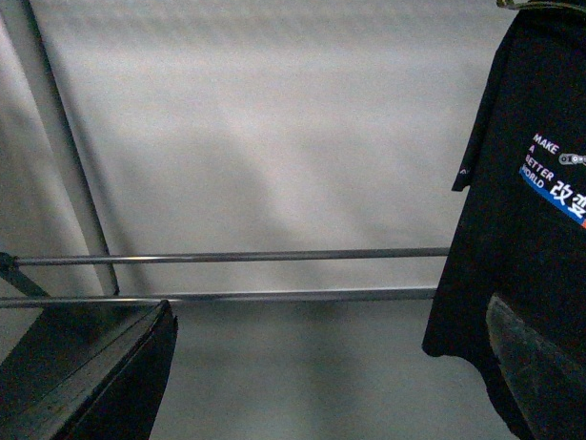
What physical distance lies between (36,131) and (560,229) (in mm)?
1393

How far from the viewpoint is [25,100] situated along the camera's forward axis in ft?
3.717

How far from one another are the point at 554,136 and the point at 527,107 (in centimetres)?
6.7

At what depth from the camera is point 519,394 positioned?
0.283 feet

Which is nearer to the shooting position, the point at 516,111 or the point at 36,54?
the point at 516,111

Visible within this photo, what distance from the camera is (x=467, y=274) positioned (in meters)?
0.784

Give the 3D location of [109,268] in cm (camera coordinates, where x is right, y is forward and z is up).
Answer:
(-75.3, 154.2, -19.9)

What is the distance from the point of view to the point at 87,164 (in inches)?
51.57

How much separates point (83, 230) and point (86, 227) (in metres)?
0.017

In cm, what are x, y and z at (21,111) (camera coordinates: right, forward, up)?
(-83.2, 114.8, 33.3)

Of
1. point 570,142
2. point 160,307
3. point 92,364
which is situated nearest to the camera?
point 92,364

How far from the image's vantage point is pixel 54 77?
3.845ft

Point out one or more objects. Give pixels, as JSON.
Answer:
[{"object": "black T-shirt", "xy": [529, 255]}]

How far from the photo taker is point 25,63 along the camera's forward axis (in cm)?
109.4

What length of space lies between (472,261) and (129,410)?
795 mm

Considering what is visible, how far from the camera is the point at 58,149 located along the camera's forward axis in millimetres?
1234

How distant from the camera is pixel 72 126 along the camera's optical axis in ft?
4.076
